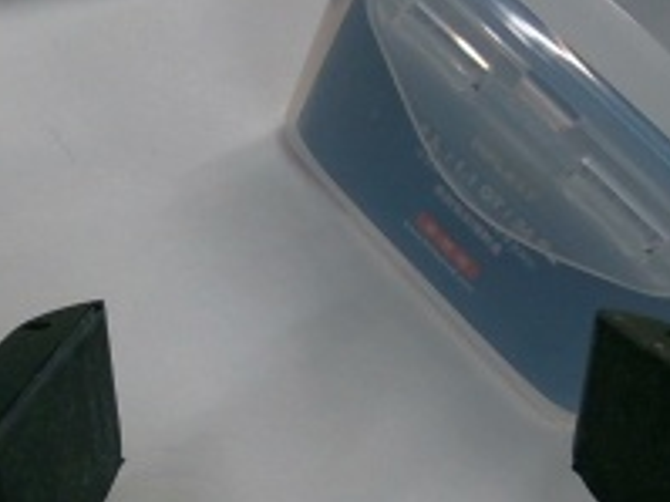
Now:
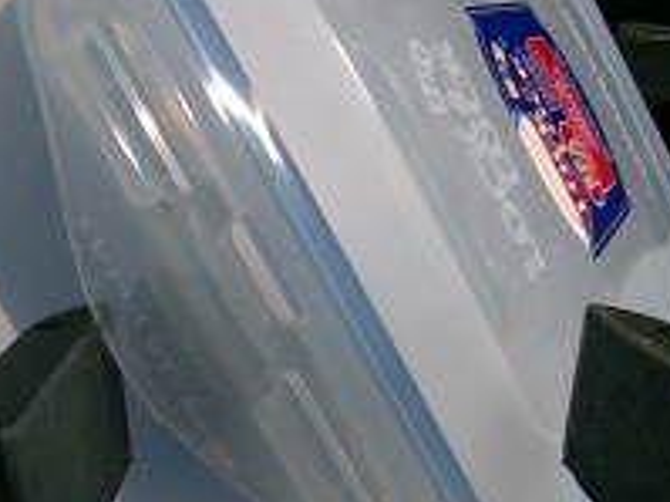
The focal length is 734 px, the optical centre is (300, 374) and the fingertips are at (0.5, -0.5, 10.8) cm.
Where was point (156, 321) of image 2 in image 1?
[484, 174]
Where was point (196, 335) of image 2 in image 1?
[514, 166]
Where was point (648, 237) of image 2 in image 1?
out of view
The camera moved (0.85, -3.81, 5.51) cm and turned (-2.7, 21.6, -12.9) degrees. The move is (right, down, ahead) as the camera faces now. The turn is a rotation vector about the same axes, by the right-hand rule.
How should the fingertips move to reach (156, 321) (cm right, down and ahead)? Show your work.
Same point in image 1: (484, 174)
Lens distortion: small
Corrected for the turn = (484, 174) rotated by (2.7, -21.6, 12.9) degrees = (249, 158)
Parallax in y = 158 - 321 = -163 px
Pixels from centre = 158 - 374 = -216 px
Depth = (focal length × move down - pixels from centre × move ahead) / parallax = (734 × (-3.81) - (-216) × 5.51) / (-163) = (-2796.54 - (-1190.16)) / (-163) = -1606.38 / (-163) = 9.9 cm
Right of the camera = (x - centre x) × depth / focal length = (156 - 300) × 9.9 / 734 = -1.9 cm
Down from the camera = (y - centre y) × depth / focal length = (321 - 374) × 9.9 / 734 = -0.7 cm
From the fingertips = (right, down, depth) - fingertips = (-1.9, -0.7, 9.9) - (0.5, -0.5, 10.8) = (-2.4, -0.2, -0.9) cm
Between the fingers? maybe
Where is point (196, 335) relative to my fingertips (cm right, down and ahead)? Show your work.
Same point in image 1: (514, 166)
Lens distortion: small
Corrected for the turn = (514, 166) rotated by (2.7, -21.6, 12.9) degrees = (278, 160)
Parallax in y = 160 - 335 = -175 px
Pixels from centre = 160 - 374 = -214 px
Depth = (focal length × move down - pixels from centre × move ahead) / parallax = (734 × (-3.81) - (-214) × 5.51) / (-175) = (-2796.54 - (-1179.14)) / (-175) = -1617.4 / (-175) = 9.2 cm
Right of the camera = (x - centre x) × depth / focal length = (196 - 300) × 9.2 / 734 = -1.3 cm
Down from the camera = (y - centre y) × depth / focal length = (335 - 374) × 9.2 / 734 = -0.5 cm
From the fingertips = (right, down, depth) - fingertips = (-1.3, -0.5, 9.2) - (0.5, -0.5, 10.8) = (-1.8, 0.0, -1.6) cm
Between the fingers? yes
